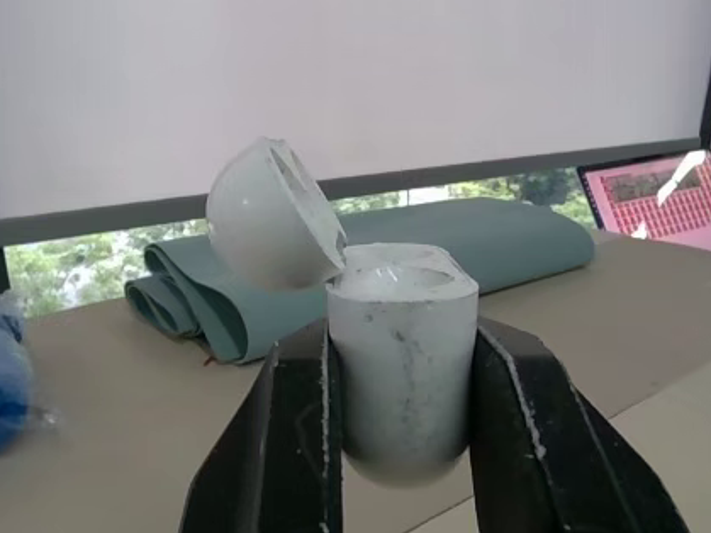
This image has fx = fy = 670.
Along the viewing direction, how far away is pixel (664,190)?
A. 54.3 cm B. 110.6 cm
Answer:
B. 110.6 cm
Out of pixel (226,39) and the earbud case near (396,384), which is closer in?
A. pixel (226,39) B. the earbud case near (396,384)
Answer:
B. the earbud case near (396,384)
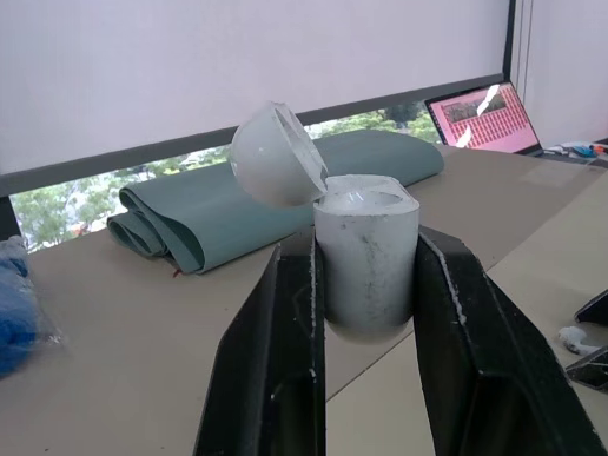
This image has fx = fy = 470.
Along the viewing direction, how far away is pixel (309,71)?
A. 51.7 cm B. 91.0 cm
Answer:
B. 91.0 cm
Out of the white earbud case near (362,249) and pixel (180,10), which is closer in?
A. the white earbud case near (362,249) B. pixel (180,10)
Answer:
A. the white earbud case near (362,249)
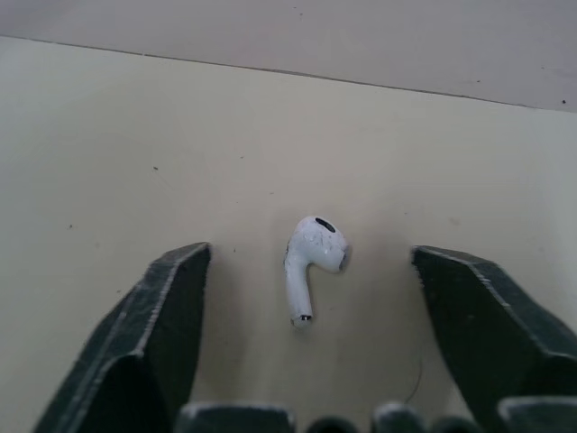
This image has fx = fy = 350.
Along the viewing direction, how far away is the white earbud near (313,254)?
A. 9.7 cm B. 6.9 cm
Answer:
A. 9.7 cm
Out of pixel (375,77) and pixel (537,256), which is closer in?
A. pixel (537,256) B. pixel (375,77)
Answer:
A. pixel (537,256)
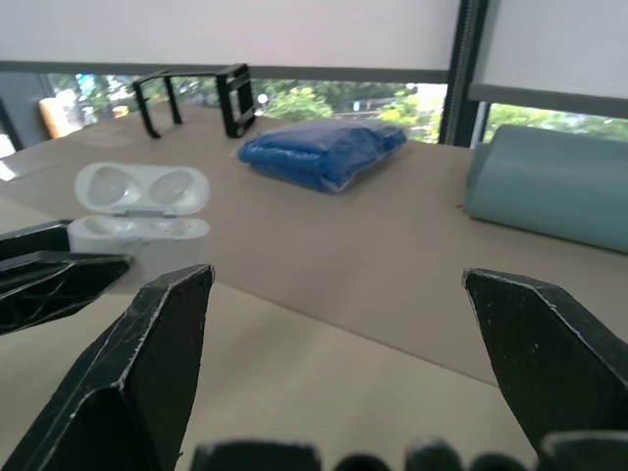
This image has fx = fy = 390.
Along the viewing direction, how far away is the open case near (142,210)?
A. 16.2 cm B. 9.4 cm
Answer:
A. 16.2 cm
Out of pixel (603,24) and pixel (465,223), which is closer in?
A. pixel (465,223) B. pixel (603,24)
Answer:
A. pixel (465,223)
